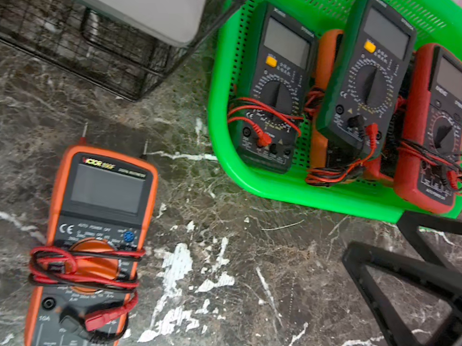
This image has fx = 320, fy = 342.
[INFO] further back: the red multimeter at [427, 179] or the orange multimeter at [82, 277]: The red multimeter
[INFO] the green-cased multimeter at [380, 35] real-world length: 16.5 cm
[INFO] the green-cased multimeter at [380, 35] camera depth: 36.3 cm
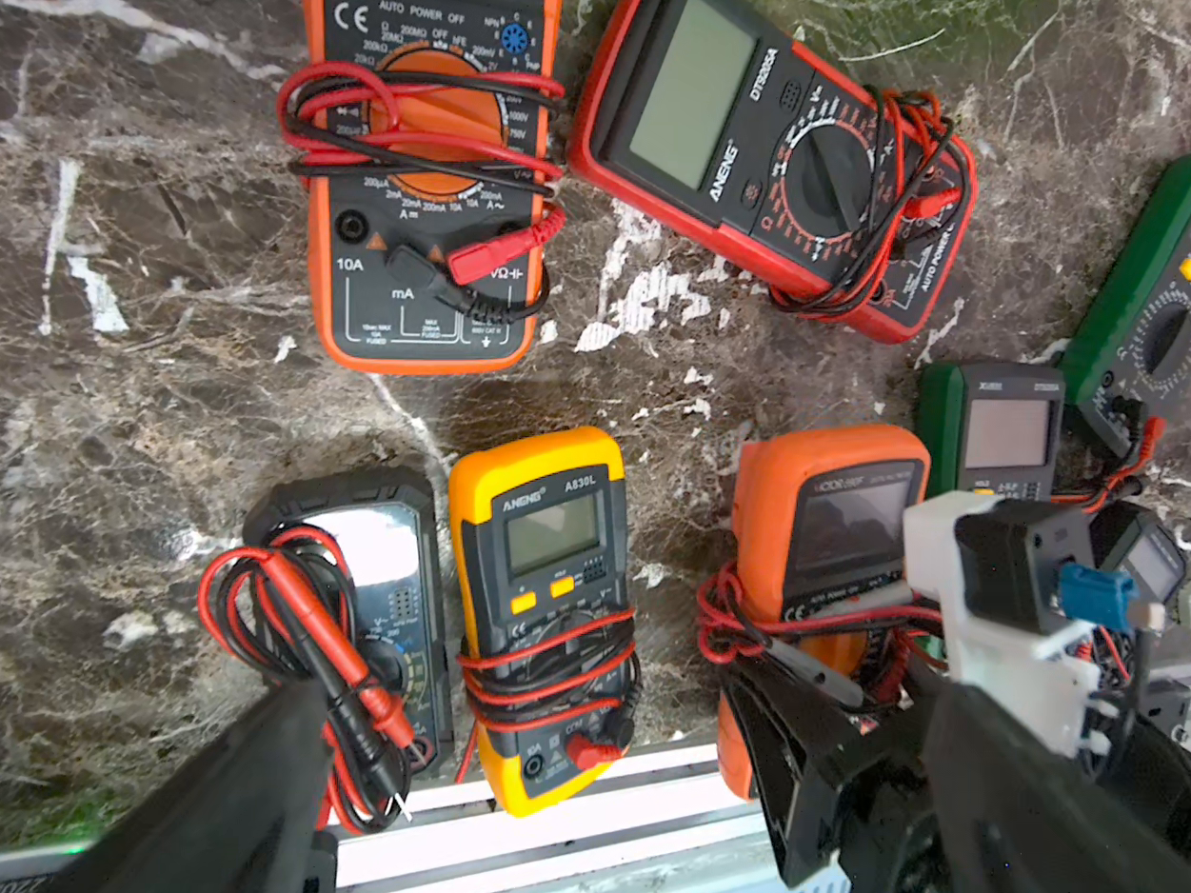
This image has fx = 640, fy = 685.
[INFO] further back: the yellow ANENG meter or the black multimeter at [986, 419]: The black multimeter
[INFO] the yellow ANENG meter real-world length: 14.1 cm
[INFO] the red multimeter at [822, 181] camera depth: 27.1 cm
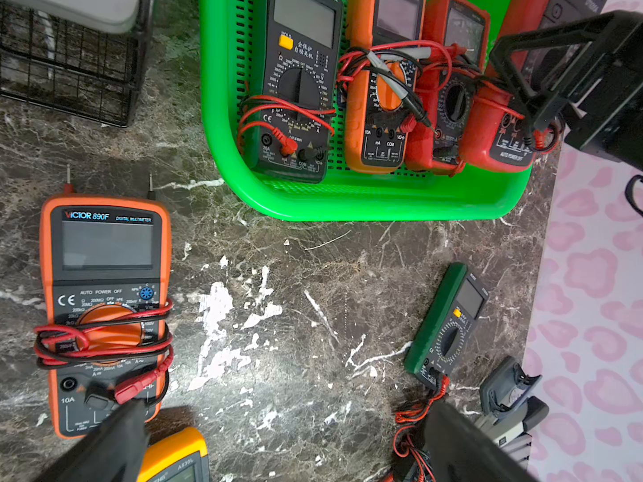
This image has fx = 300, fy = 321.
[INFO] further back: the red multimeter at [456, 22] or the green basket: The red multimeter
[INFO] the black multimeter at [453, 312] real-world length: 16.5 cm
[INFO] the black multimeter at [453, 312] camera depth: 42.7 cm
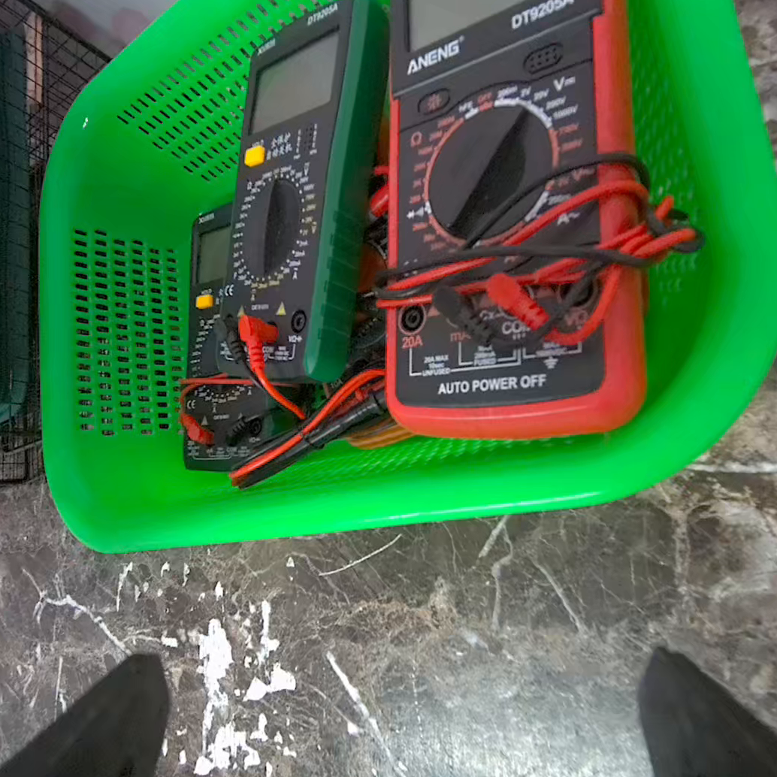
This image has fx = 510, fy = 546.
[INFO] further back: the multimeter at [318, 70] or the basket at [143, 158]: The basket
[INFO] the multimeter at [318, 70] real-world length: 16.5 cm
